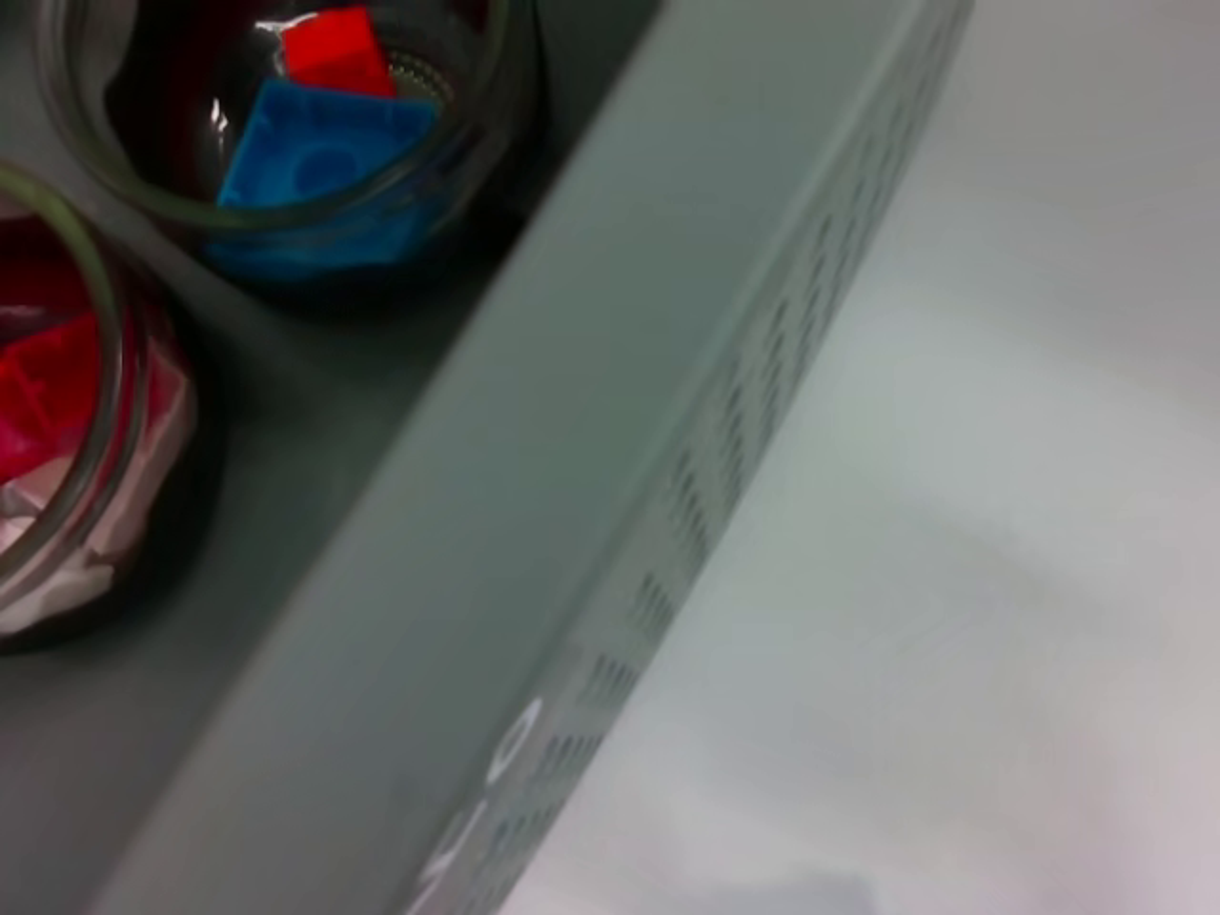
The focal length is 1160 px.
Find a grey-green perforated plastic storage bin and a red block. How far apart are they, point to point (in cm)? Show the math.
Grey-green perforated plastic storage bin: at (485, 485), depth ≈ 5.1 cm
Red block: at (332, 52), depth ≈ 20.8 cm
Gap in the image plane ≈ 8.6 cm
Depth gap = 20.8 - 5.1 = 15.7 cm
Total distance = √(gap in the image plane² + depth gap²) = √(8.6² + 15.7²) = 17.9 cm
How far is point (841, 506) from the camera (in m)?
0.199
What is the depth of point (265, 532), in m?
0.209
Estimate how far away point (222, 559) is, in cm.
20.9
